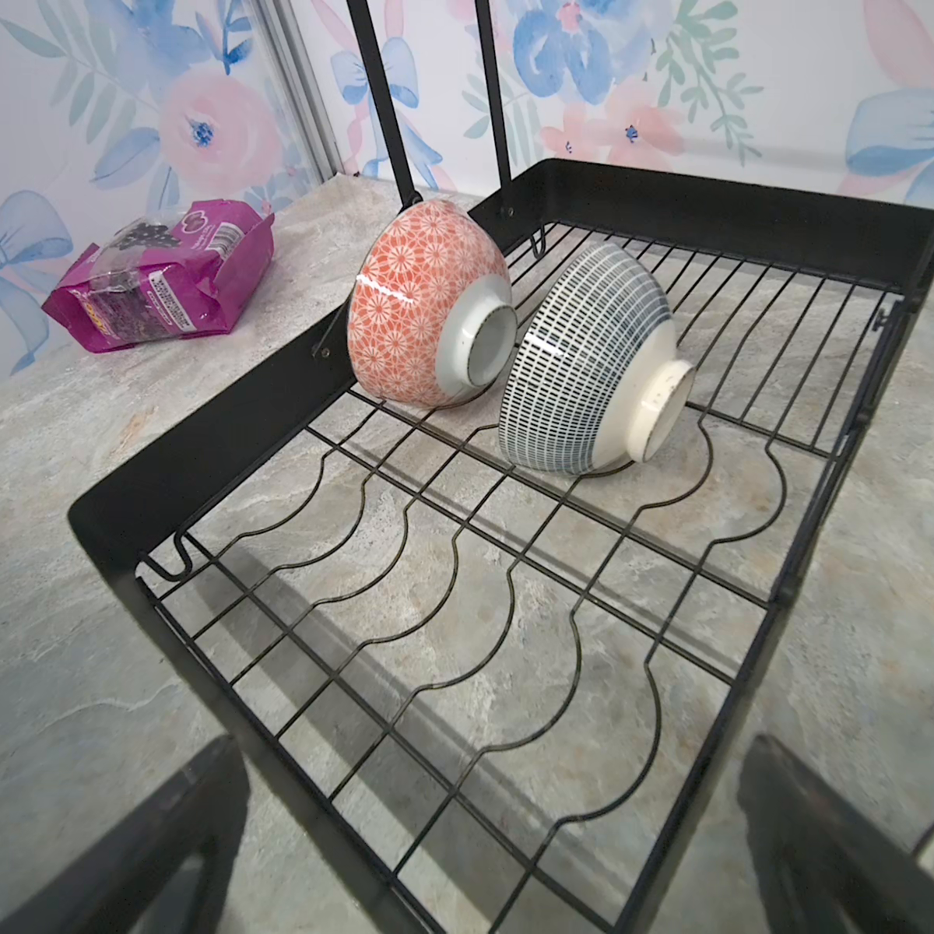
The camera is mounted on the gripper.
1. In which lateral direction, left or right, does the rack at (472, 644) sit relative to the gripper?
left
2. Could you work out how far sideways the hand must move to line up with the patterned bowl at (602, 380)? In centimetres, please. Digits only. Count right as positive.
+4
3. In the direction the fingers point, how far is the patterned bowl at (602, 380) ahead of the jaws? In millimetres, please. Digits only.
158
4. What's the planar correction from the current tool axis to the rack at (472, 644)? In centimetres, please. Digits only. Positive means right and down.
(-1, +10)
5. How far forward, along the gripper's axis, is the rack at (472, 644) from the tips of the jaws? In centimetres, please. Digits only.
13
